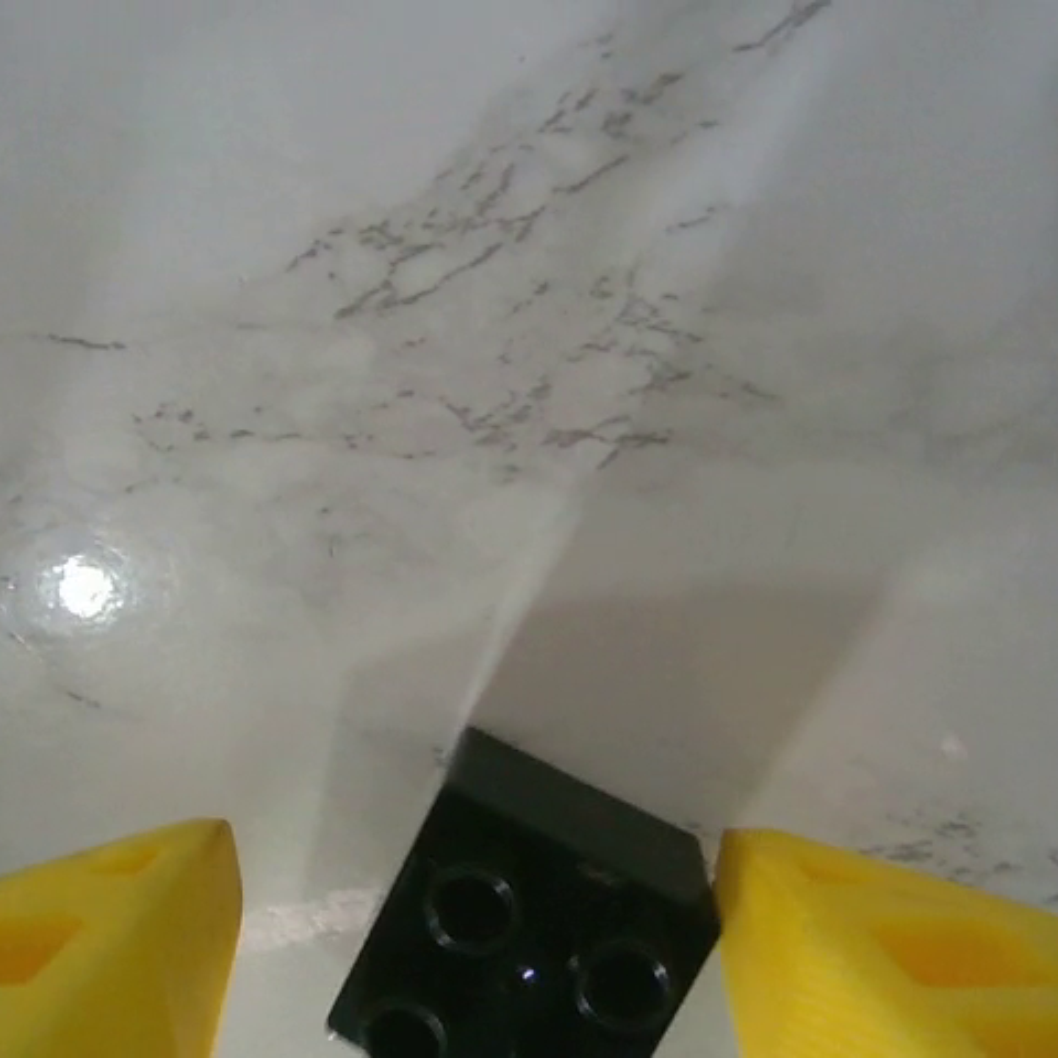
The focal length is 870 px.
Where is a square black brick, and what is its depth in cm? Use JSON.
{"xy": [545, 926], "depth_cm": 8.8}
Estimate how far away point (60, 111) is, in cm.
10.3
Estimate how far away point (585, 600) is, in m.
0.102
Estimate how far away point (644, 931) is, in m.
0.086
